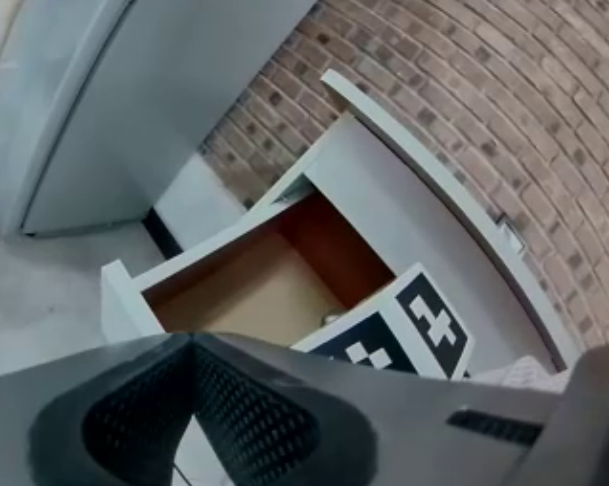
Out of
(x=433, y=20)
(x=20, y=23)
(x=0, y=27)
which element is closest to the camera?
(x=0, y=27)

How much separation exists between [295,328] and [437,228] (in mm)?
210

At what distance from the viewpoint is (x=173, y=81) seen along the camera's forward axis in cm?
53.1

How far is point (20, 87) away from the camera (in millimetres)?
339

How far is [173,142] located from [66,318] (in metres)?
0.571

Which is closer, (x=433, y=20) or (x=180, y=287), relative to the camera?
(x=180, y=287)

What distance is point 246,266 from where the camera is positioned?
1.267 feet

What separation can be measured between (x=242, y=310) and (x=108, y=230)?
0.733 metres

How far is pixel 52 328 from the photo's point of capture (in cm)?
50.4

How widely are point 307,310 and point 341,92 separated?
28.4cm

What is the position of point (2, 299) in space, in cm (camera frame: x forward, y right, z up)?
(41.7, -64.7, -16.6)

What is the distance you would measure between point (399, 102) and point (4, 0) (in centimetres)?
86.0

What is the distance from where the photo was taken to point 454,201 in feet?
0.746

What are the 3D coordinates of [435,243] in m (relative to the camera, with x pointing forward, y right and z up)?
(0.290, 0.125, -0.003)

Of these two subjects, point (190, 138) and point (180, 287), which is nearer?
point (180, 287)

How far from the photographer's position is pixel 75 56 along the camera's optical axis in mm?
299

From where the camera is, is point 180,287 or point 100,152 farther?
point 100,152

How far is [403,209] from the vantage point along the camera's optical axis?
29.4cm

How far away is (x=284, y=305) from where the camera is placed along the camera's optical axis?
1.296ft

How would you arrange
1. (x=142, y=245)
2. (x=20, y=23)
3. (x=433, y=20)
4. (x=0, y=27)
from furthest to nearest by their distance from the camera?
(x=142, y=245), (x=433, y=20), (x=20, y=23), (x=0, y=27)

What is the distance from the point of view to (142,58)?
16.21 inches

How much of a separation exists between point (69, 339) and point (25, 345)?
11.1cm

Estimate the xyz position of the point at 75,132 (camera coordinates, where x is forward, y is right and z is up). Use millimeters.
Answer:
(421, -442, 217)
